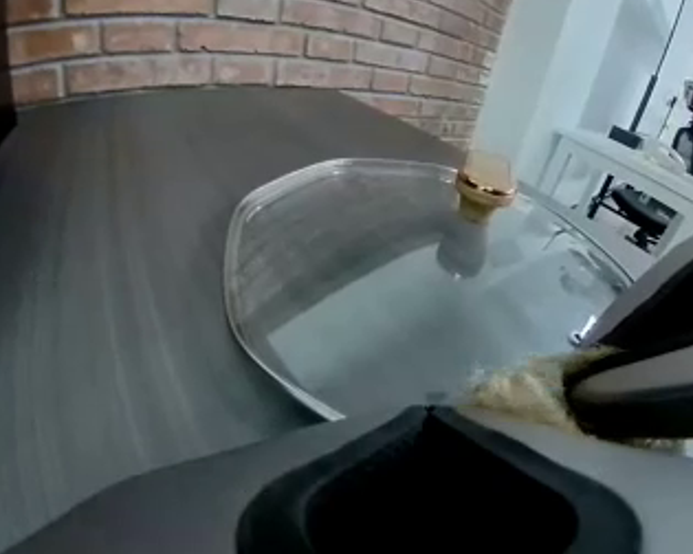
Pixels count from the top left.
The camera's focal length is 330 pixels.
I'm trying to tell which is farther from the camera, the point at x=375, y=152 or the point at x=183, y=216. My answer is the point at x=375, y=152.
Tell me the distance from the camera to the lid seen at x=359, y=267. 0.202 m.
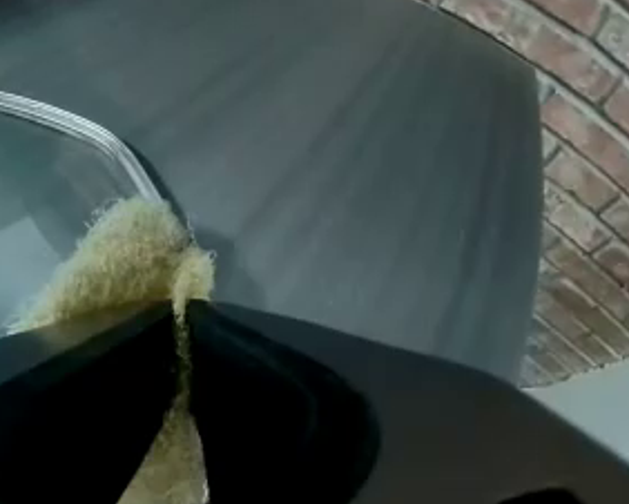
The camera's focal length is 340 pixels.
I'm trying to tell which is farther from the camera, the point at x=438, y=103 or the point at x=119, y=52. My answer is the point at x=438, y=103.
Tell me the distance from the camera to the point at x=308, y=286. 0.160 m.
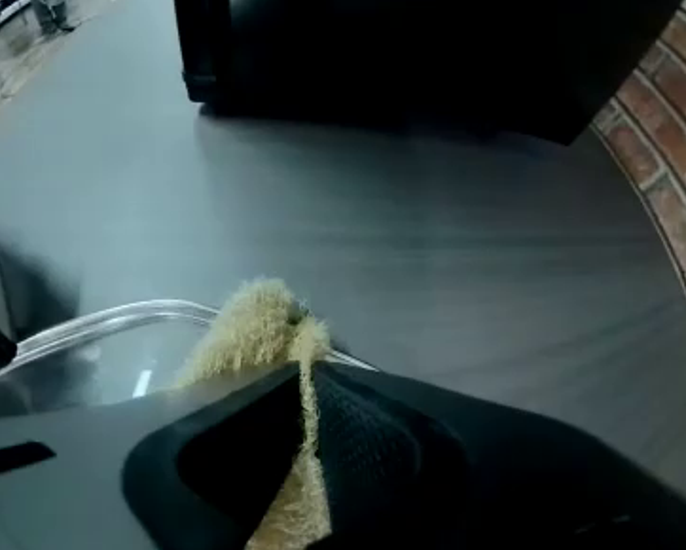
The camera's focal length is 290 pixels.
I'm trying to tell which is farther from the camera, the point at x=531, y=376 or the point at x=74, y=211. My answer is the point at x=531, y=376.
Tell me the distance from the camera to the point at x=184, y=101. 0.187 m.
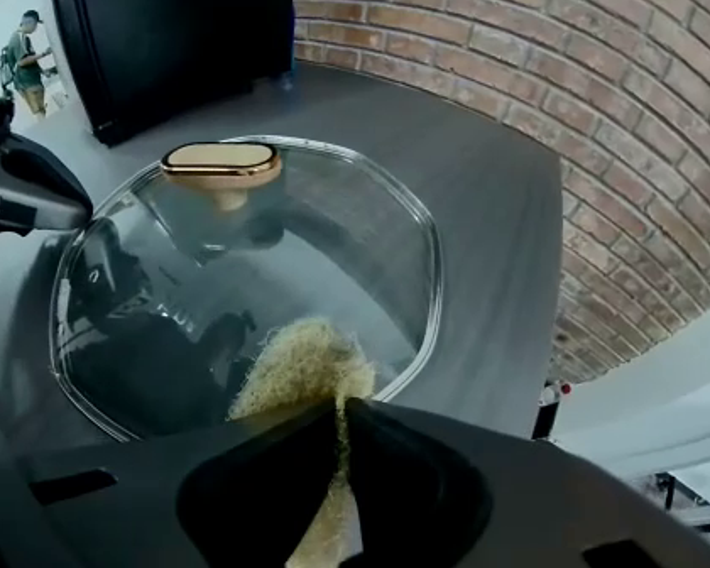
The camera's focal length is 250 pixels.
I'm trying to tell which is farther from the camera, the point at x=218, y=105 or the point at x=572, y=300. My answer is the point at x=572, y=300.
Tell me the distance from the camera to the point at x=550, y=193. 0.293 m.
